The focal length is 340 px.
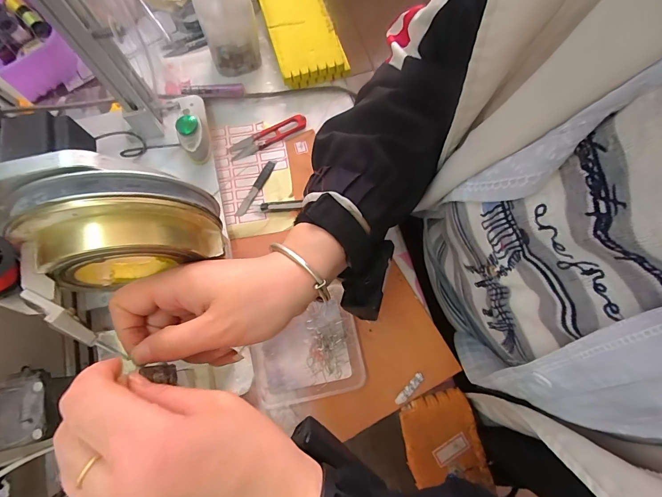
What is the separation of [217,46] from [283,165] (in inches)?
6.25

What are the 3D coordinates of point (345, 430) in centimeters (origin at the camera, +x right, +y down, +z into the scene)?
(1.4, 17.6, 33.1)

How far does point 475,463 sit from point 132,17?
2.197ft

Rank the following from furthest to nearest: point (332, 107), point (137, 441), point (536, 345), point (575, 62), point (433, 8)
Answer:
point (332, 107) → point (433, 8) → point (536, 345) → point (575, 62) → point (137, 441)

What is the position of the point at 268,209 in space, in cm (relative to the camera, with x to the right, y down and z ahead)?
(-7.2, -4.5, 39.2)

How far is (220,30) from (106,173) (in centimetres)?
28.6

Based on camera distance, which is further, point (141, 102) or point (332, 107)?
point (332, 107)

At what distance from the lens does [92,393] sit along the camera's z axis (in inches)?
5.95

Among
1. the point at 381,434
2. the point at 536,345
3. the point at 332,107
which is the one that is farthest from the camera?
the point at 332,107

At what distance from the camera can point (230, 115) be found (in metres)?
0.435

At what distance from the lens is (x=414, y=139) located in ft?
0.852

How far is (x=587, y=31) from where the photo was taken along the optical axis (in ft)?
0.525

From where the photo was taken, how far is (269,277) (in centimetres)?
22.2

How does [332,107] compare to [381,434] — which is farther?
[332,107]

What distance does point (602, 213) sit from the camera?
0.576ft

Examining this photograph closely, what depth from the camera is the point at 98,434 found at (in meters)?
0.142

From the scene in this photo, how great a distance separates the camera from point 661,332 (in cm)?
15.9

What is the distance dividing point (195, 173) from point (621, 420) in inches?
16.01

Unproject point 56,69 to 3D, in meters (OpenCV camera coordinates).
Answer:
(-0.337, -0.220, 0.422)

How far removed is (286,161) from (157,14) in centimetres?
29.7

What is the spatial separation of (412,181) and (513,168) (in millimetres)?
78

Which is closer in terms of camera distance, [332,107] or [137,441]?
[137,441]

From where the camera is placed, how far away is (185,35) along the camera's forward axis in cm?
46.2
